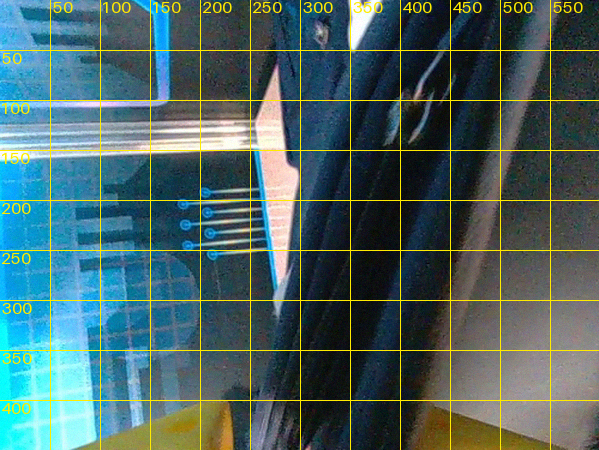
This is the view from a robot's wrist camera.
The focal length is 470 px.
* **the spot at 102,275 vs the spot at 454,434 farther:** The spot at 102,275.
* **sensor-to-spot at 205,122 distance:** 81.5 cm.
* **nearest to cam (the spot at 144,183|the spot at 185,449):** The spot at 185,449.
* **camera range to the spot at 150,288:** 75.3 cm.
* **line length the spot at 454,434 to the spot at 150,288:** 73.3 cm.
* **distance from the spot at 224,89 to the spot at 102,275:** 34.8 cm.
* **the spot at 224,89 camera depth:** 73.0 cm.
